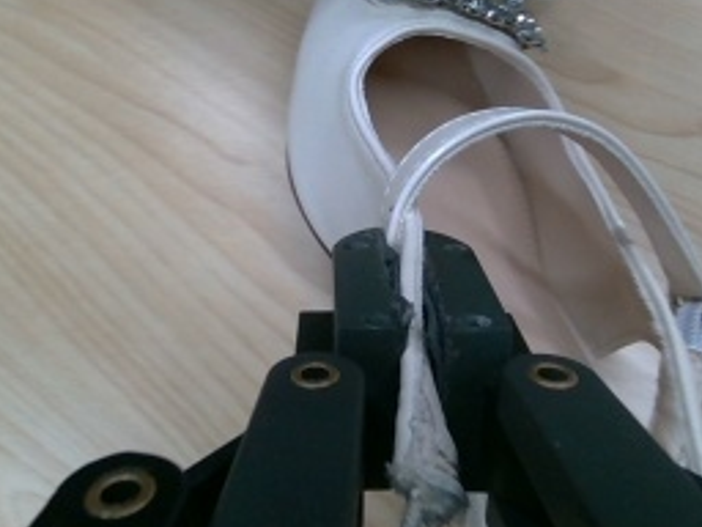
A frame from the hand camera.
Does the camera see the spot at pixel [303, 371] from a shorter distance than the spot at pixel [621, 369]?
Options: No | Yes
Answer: Yes
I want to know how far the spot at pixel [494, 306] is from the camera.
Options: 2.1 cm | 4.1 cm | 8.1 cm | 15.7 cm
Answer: 8.1 cm
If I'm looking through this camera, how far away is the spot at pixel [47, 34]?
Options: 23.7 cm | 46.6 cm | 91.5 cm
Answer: 23.7 cm
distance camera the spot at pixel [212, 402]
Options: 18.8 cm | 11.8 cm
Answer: 18.8 cm
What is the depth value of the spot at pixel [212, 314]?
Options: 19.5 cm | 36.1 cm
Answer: 19.5 cm
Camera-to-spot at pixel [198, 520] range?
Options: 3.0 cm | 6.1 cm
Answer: 6.1 cm
